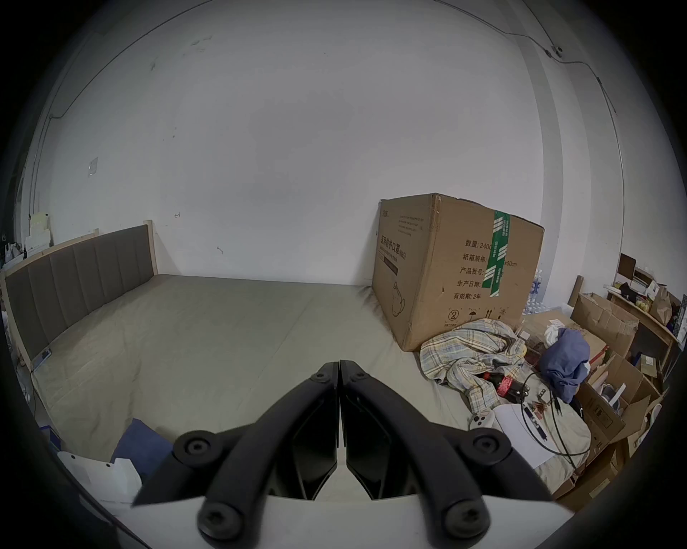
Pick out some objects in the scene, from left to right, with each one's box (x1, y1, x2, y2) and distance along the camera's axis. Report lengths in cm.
- large cardboard box: [372, 194, 544, 351]; 52.8 cm
- plaid shirt: [420, 318, 526, 414]; 49.5 cm

